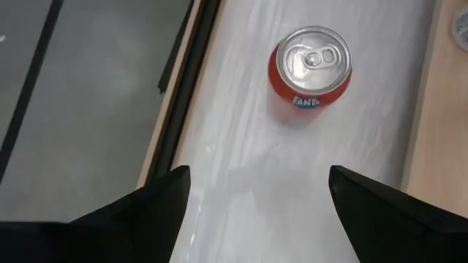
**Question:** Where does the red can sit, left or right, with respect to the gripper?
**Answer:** right

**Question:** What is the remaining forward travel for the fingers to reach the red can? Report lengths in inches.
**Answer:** 3.2

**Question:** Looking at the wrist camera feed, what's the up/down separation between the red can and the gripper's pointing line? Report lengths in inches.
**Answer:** up 1.7

